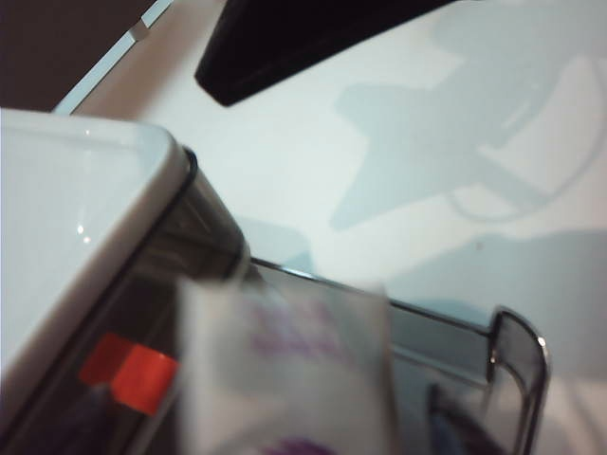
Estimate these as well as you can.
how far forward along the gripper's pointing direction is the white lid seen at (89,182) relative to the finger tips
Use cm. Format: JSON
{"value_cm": 5.8}
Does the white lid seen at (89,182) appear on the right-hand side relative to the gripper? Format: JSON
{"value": false}
